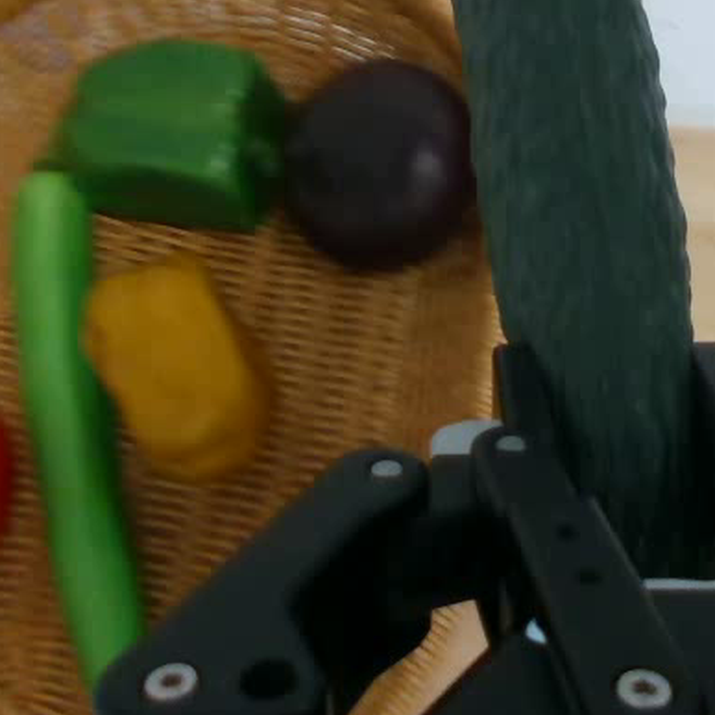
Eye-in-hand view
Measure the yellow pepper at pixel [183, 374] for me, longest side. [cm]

8.4 cm

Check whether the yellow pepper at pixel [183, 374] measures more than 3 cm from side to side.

Yes

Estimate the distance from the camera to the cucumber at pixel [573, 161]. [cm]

18.5 cm

